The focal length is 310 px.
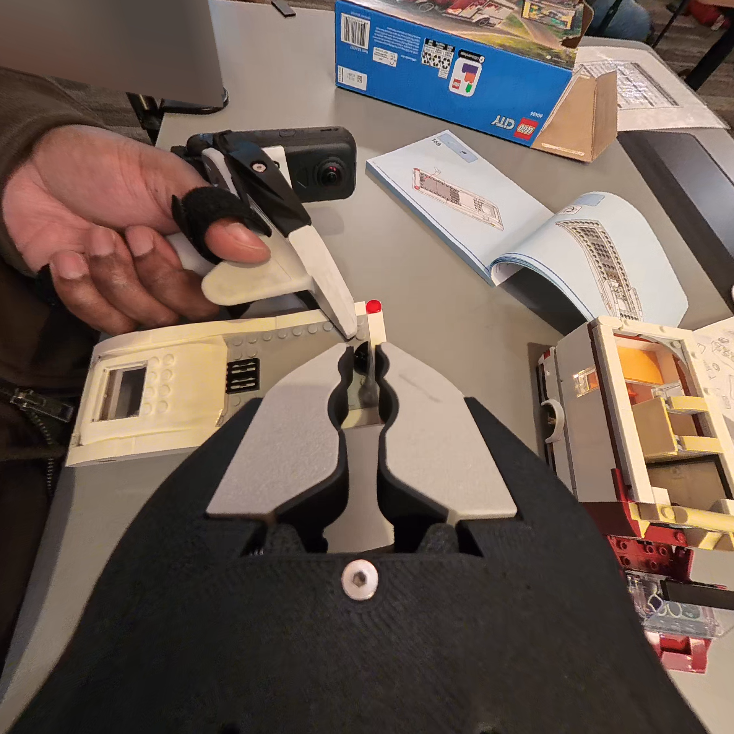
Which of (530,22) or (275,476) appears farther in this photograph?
(530,22)

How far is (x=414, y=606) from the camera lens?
0.154 feet

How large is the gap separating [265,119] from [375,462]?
15.67 inches

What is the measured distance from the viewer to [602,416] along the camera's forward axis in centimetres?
18.2

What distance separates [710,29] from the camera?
289.8 cm

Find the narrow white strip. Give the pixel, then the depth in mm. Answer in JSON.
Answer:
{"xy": [377, 328], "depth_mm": 155}

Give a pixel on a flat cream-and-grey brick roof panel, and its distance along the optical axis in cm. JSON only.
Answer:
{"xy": [167, 382], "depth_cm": 14.9}

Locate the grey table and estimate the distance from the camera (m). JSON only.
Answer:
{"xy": [437, 284], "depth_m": 0.283}

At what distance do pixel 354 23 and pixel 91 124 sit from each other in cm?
33.7

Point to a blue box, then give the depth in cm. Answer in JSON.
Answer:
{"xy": [455, 72], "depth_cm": 34.4}

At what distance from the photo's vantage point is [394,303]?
0.27 meters

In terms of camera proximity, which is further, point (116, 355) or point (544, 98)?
point (544, 98)

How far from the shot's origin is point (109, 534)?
0.18 m

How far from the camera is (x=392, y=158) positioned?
13.46 inches

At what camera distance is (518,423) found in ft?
0.77

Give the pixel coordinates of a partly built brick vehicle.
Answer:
[635, 427]

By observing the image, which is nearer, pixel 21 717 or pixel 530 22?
pixel 21 717

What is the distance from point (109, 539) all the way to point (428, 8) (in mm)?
558

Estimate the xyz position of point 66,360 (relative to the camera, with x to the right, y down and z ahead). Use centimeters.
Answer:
(-19.3, -0.4, 19.8)

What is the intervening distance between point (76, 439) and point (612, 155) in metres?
0.60

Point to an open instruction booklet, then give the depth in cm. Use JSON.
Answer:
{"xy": [515, 222], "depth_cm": 31.8}

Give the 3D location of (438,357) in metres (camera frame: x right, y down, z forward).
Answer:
(0.058, -0.008, 0.252)

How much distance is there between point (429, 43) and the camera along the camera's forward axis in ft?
1.08
